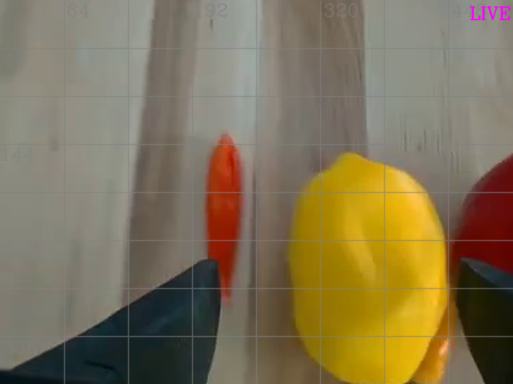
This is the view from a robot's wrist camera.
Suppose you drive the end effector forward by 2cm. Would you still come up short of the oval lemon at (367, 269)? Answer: no
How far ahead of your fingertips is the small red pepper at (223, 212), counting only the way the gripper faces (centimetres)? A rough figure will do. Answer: 5cm
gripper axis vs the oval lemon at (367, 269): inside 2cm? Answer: yes
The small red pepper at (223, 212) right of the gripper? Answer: no
